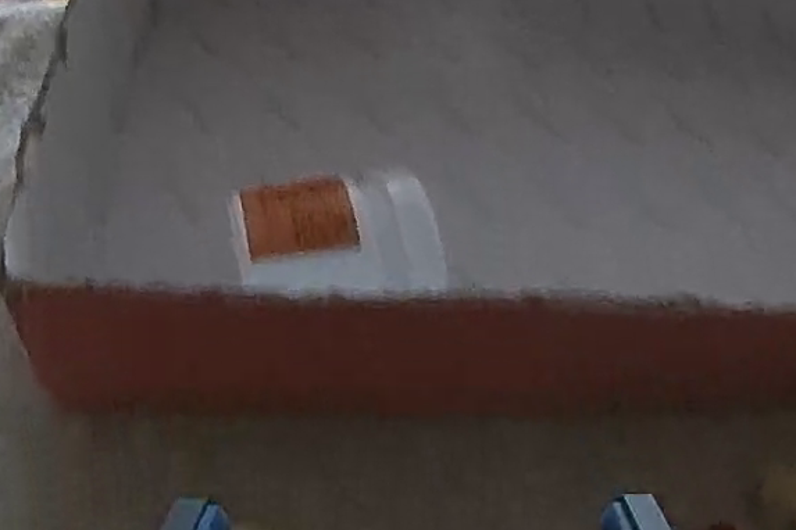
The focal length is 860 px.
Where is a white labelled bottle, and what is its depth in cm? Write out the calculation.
Position in the image: (339, 229)
Edges: (234, 240), (438, 229)
Span in pixels = √((438 − 234)² + (240 − 229)²) = 204 px
Physical span ≈ 4.3 cm
Distance = focal length × physical span ÷ span in pixels = 860 × 4.3 ÷ 204 = 18.1 cm
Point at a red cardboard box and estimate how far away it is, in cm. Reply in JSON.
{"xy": [506, 354], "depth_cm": 17.4}
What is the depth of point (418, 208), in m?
0.18
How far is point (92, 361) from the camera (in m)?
0.17
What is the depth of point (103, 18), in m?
0.22
